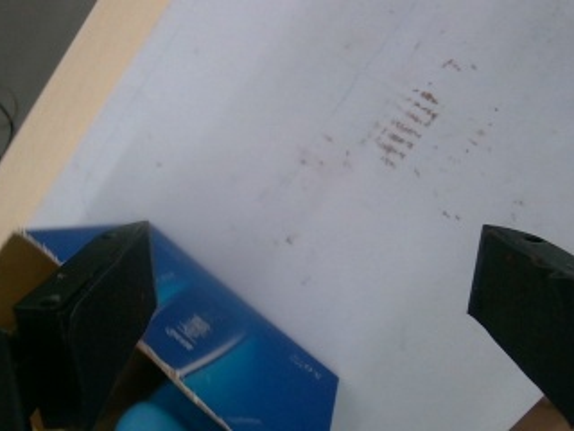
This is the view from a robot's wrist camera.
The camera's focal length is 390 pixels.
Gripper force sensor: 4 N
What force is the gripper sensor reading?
4 N

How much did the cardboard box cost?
The photo can't show what the box cost, so I can't tell.

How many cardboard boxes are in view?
Just one.

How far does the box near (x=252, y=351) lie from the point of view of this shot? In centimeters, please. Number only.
32.4

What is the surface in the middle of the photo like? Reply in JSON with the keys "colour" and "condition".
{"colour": "white", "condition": "marked with brownish scuffs"}

